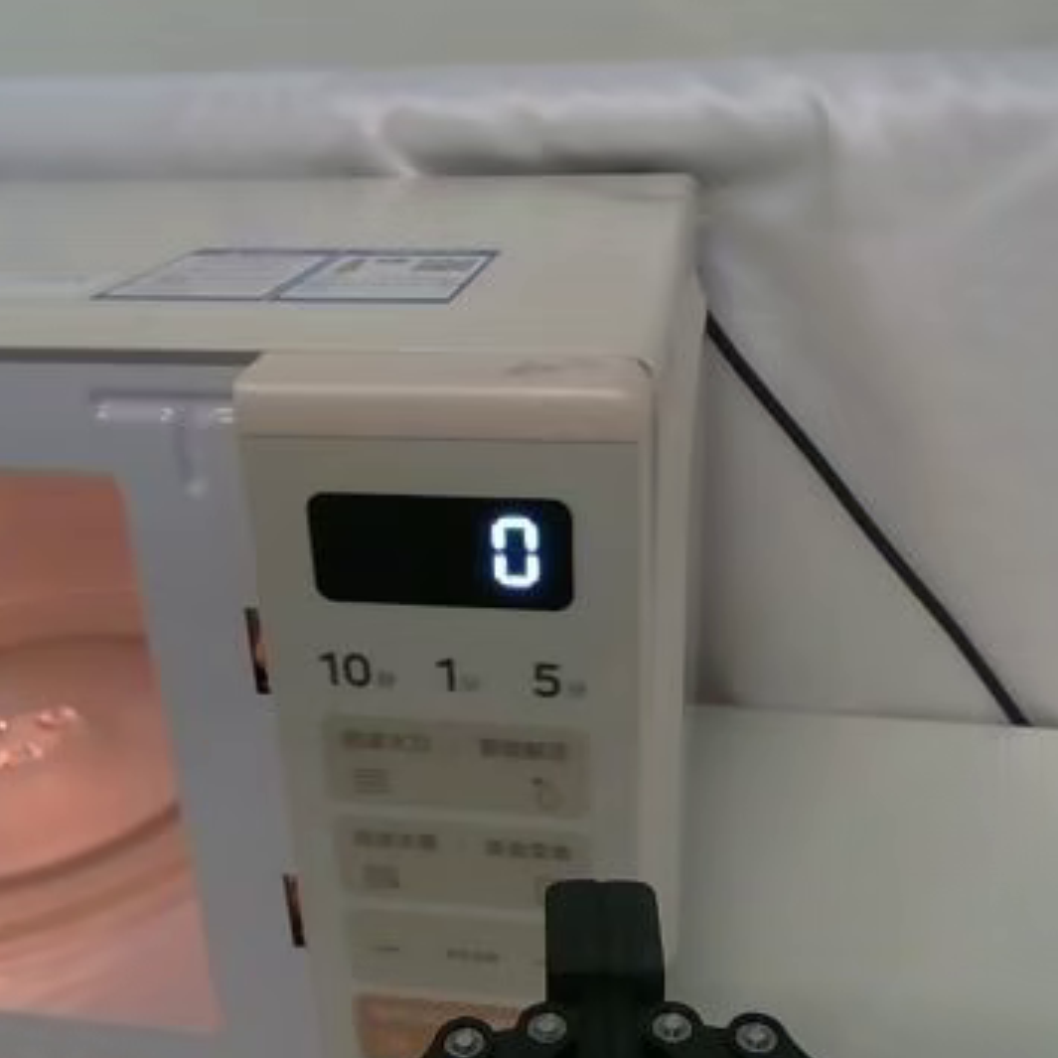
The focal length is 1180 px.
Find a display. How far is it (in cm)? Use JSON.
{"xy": [487, 552], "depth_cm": 22.9}
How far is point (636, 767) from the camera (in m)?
0.243
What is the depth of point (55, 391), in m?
0.234
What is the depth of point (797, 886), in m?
0.457
